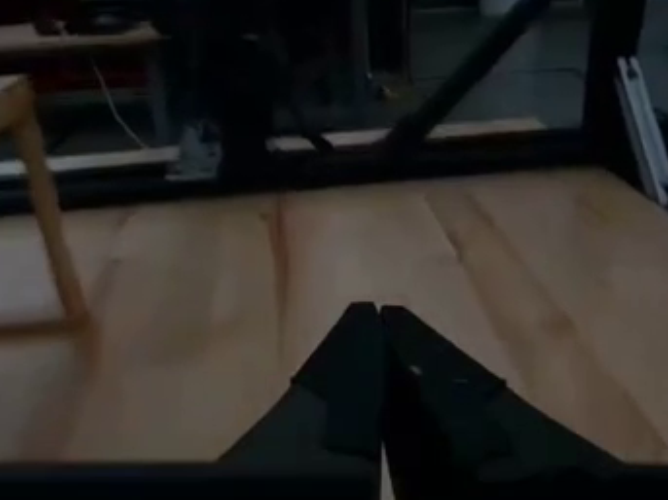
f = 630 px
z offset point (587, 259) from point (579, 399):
13.4 cm
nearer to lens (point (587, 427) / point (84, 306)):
point (587, 427)
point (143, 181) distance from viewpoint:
62.1 cm
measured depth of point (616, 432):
31.4 cm
